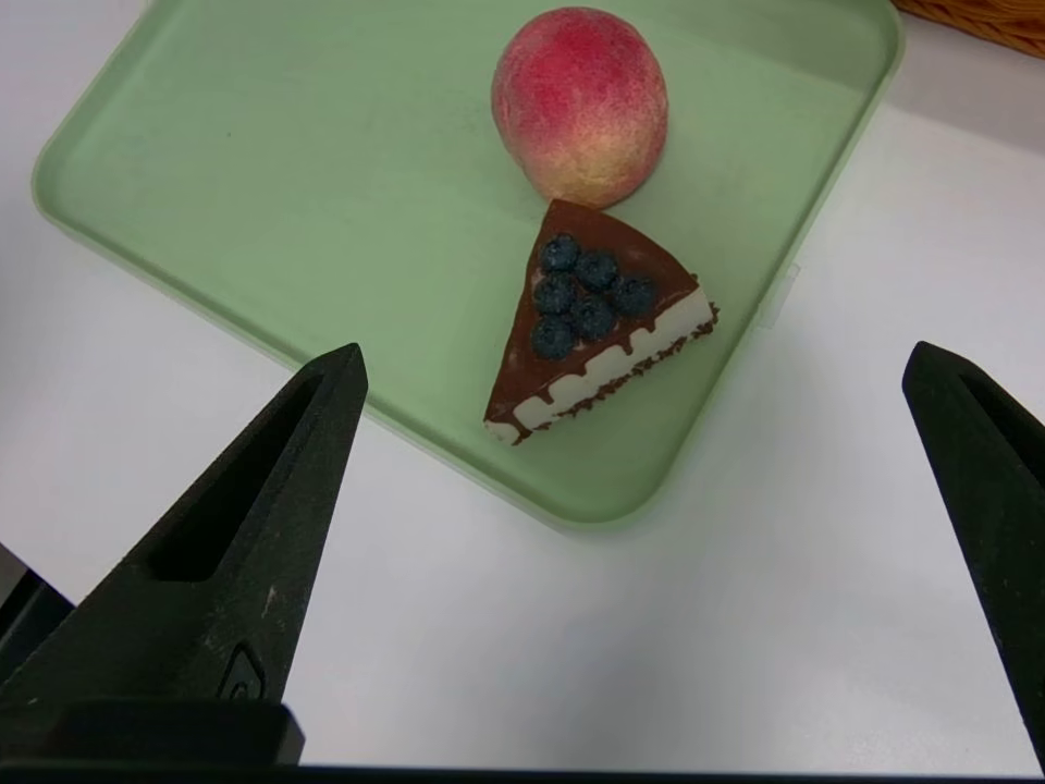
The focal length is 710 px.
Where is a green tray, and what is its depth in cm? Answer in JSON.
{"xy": [278, 164], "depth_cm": 35.7}
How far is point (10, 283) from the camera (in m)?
0.37
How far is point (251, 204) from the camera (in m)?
0.35
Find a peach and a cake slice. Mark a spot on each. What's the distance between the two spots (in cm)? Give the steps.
Peach: pixel (578, 77), depth ≈ 25.3 cm
Cake slice: pixel (616, 306), depth ≈ 25.1 cm
Difference across the image ≈ 8.4 cm
Depth difference = 25.3 − 25.1 = 0.2 cm
Distance = √(difference across the image² + depth difference²) = √(8.4² + 0.2²) = 8.4 cm
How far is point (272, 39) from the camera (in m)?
0.38
